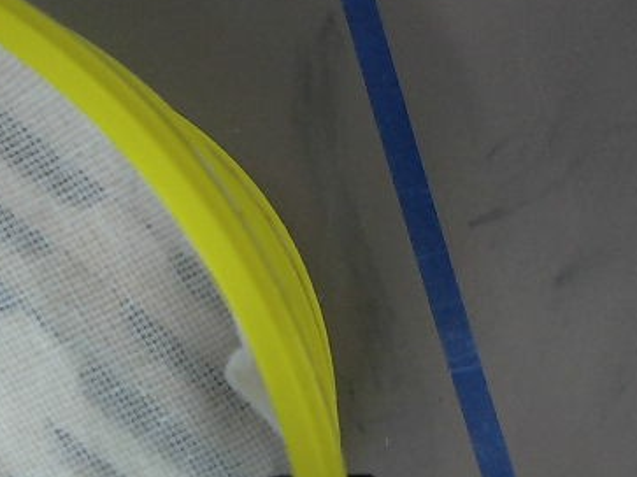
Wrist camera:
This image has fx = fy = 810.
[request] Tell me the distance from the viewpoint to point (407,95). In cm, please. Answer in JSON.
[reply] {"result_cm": 25.0}
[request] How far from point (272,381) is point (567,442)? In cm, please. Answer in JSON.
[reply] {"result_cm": 15.8}
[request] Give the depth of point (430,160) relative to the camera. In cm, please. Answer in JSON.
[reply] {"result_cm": 25.2}
